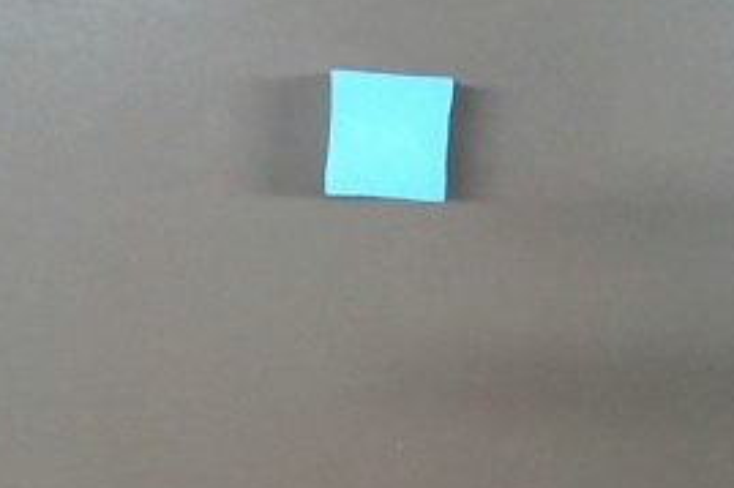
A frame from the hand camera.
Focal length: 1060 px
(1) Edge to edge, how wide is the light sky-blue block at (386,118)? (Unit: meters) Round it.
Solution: 0.06
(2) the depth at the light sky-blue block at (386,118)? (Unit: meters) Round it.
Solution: 0.51
